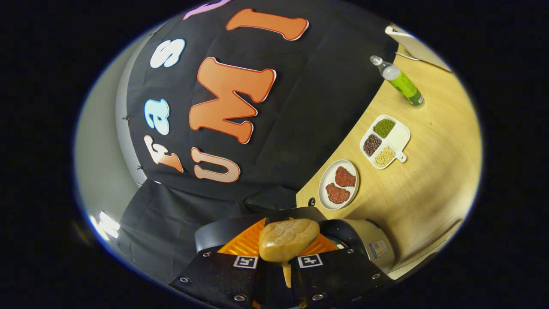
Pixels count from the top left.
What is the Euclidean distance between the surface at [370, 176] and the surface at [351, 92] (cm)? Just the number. 36
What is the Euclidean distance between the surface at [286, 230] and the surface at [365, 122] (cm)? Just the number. 55
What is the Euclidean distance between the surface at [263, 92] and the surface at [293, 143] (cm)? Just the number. 28
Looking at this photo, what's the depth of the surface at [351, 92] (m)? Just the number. 0.42
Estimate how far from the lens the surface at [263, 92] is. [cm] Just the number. 45
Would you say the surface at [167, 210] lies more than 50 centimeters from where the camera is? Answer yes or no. Yes
